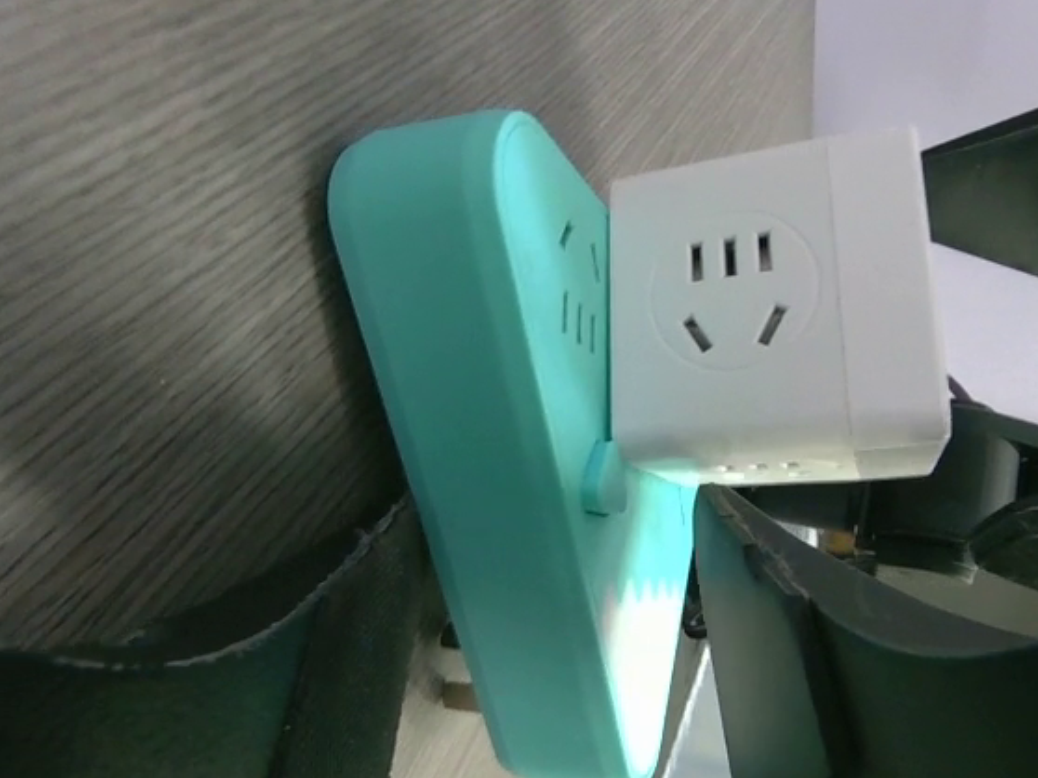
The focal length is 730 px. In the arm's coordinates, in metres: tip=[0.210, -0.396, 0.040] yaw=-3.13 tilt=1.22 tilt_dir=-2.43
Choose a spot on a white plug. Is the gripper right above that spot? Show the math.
White plug: pixel (776, 304)
Spot straight below the gripper: (565, 491)
Gap right in the picture ≈ 0.010 m
Gap up in the picture ≈ 0.039 m
Picture right, in the arm's axes = (cos(yaw), sin(yaw)) = (cos(-3.13), sin(-3.13)) = (-1.000, -0.012)
Picture up, in the arm's axes = (-sin(yaw), cos(yaw)) = (0.012, -1.000)
Move = gap right × picture right + gap up × picture up = 0.010 × (-1.000, -0.012) + 0.039 × (0.012, -1.000) = (-0.010, -0.039) m
Goal = tip + move = (0.210, -0.396) + (-0.010, -0.039) = (0.200, -0.435) m
Length of the move = √((-0.010)² + (-0.039)²) = 0.040 m
Lined up (within 0.02 m)? 0.040 ≥ 0.02, so no
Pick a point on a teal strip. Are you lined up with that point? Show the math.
Teal strip: pixel (488, 419)
Spot straight below the gripper: (565, 491)
Gap right in the picture ≈ -0.030 m
Gap up in the picture ≈ 0.022 m
Picture right, in the arm's axes = (cos(yaw), sin(yaw)) = (cos(-3.13), sin(-3.13)) = (-1.000, -0.012)
Picture up, in the arm's axes = (-sin(yaw), cos(yaw)) = (0.012, -1.000)
Move = gap right × picture right + gap up × picture up = -0.030 × (-1.000, -0.012) + 0.022 × (0.012, -1.000) = (0.030, -0.022) m
Goal = tip + move = (0.210, -0.396) + (0.030, -0.022) = (0.240, -0.418) m
Length of the move = √(0.030² + (-0.022)²) = 0.037 m
Lined up (within 0.02 m)? 0.037 ≥ 0.02, so no
